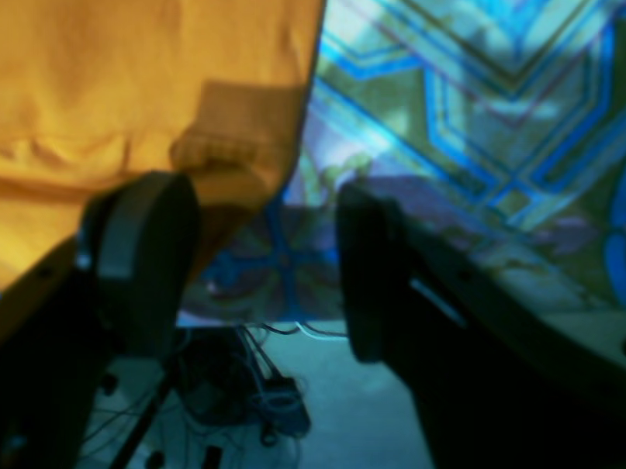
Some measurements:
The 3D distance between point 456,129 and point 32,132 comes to 11.6 cm.
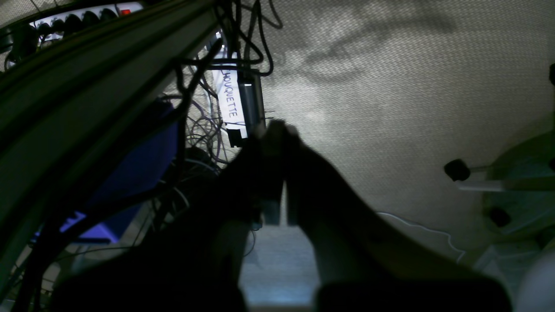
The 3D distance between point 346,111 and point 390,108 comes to 12.3 cm.
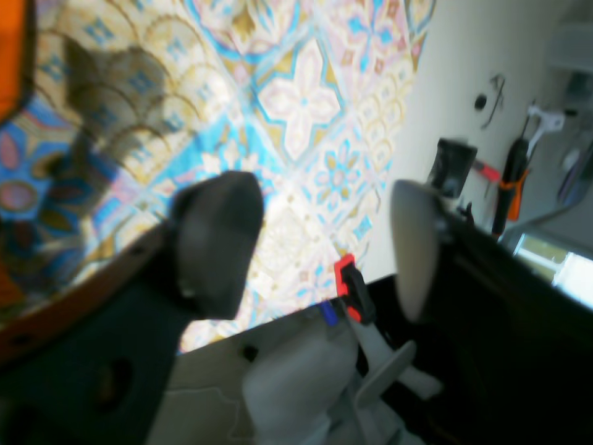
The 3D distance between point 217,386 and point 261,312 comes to 121.9 cm.
